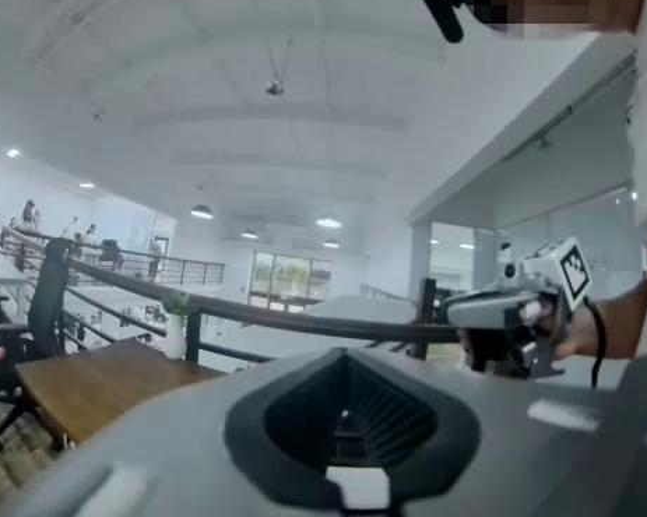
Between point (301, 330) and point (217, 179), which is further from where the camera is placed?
point (217, 179)

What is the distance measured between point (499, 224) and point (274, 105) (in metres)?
4.43

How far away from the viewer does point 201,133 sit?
3527 mm

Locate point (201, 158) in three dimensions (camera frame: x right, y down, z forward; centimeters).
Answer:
(-292.5, -235.1, 435.3)

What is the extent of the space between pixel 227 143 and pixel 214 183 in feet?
6.68

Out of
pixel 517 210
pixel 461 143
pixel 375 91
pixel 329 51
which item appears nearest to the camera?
pixel 461 143

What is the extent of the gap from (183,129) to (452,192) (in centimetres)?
477.6

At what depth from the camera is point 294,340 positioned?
2.31m

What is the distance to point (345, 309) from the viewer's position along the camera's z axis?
96.06 inches

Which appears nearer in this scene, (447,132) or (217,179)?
(447,132)

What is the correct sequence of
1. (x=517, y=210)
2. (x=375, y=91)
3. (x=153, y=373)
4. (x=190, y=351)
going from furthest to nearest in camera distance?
(x=517, y=210), (x=375, y=91), (x=190, y=351), (x=153, y=373)

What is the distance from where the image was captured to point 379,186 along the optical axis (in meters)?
4.96

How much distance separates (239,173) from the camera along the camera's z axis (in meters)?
4.96

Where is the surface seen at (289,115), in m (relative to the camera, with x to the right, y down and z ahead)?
(-0.566, -2.337, 3.008)

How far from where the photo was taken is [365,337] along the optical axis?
2.938ft

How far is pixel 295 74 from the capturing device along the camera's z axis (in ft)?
7.18

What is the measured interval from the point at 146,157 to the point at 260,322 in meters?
5.62

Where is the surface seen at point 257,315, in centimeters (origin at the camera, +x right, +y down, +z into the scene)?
(-28.7, 24.9, 89.3)

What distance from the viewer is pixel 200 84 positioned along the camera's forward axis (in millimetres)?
2310

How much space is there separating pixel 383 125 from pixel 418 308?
2809mm

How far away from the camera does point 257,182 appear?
5320mm

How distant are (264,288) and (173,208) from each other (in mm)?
3902

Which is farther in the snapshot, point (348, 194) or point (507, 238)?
point (348, 194)
